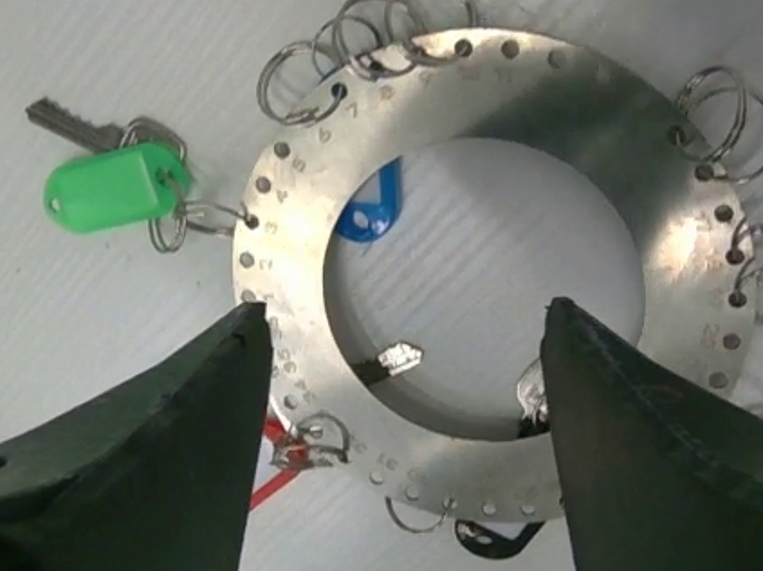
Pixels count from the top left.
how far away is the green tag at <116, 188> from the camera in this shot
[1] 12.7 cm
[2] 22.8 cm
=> 2
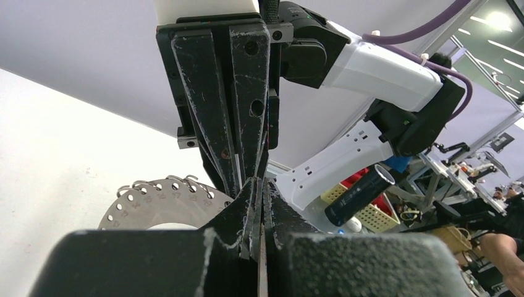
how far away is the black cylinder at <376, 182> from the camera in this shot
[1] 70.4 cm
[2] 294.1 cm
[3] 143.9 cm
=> 1
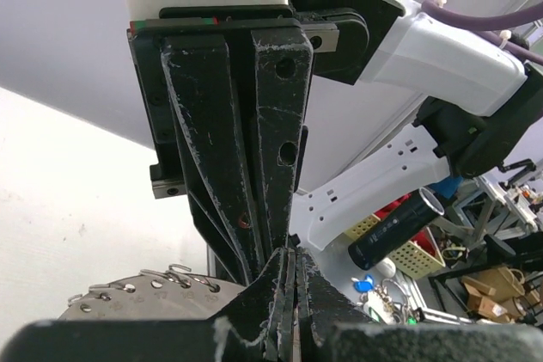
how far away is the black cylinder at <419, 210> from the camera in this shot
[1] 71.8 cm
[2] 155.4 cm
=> 1
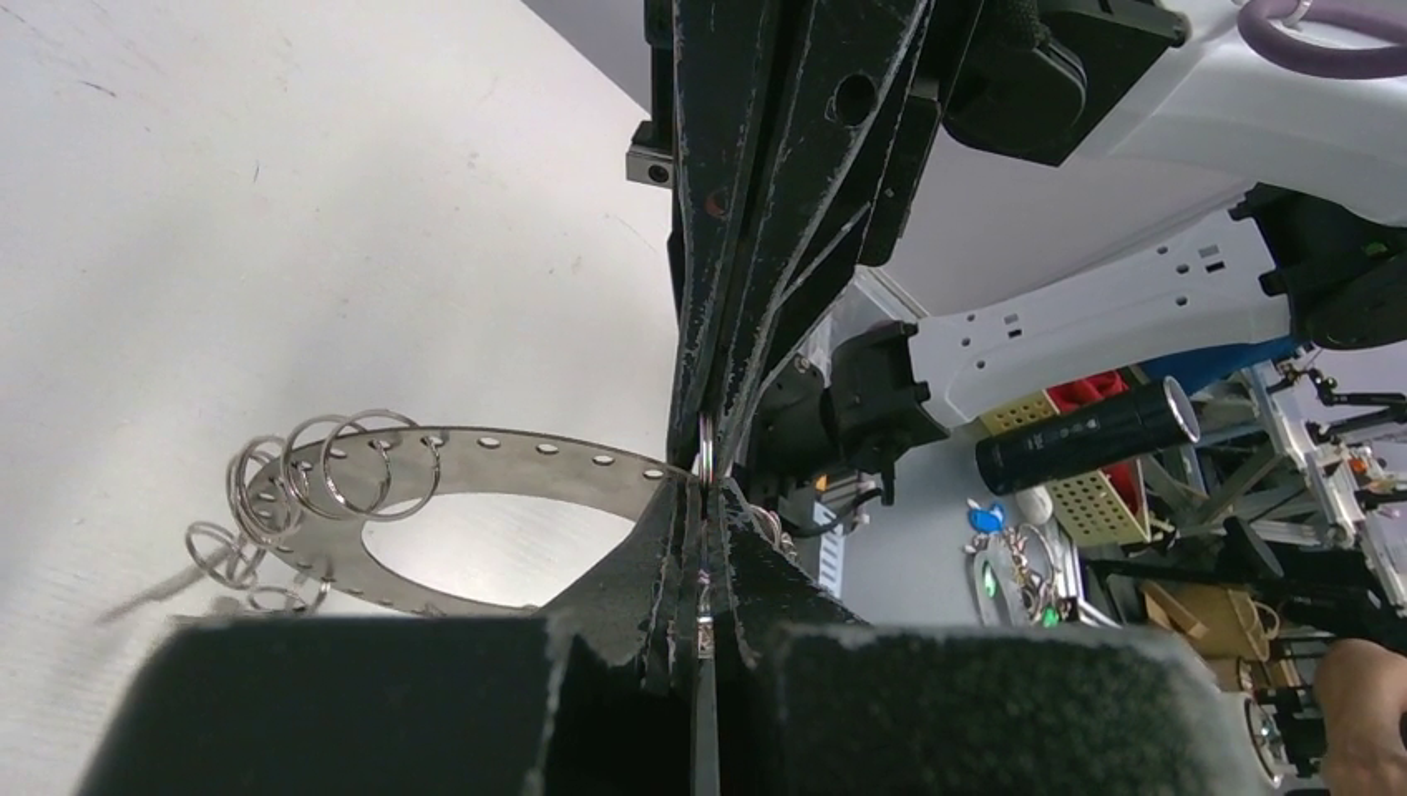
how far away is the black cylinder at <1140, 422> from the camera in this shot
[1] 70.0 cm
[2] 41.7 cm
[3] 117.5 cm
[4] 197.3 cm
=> 1
